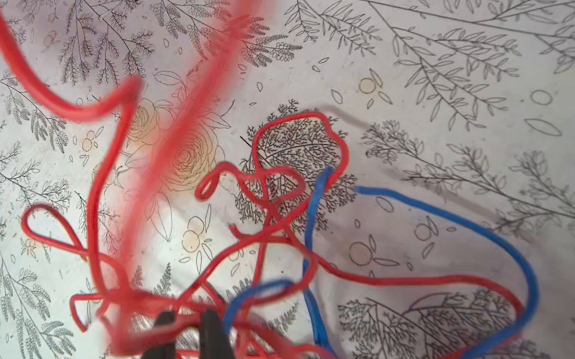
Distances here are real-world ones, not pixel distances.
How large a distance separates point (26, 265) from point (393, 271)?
21.2 cm

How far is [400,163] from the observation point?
0.587ft

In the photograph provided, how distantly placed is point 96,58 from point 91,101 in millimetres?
30

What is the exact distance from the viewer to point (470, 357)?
6.49 inches

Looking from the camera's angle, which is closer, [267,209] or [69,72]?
[267,209]

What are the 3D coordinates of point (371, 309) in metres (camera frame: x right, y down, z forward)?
(0.031, 0.048, 0.172)

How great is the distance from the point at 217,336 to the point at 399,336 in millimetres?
104

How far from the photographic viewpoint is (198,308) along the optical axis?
186mm

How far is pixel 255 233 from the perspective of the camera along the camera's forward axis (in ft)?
0.606

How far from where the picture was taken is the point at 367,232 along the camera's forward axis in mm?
177

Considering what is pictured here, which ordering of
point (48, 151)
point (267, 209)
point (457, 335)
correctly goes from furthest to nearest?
point (48, 151)
point (267, 209)
point (457, 335)

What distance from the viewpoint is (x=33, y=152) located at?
0.227m

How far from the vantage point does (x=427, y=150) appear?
0.178 metres

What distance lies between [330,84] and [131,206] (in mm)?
127

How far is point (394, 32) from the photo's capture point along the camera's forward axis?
0.617 feet

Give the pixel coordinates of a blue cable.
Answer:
(520, 259)

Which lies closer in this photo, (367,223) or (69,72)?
(367,223)

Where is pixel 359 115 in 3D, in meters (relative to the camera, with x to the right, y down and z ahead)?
(0.032, -0.029, 0.186)
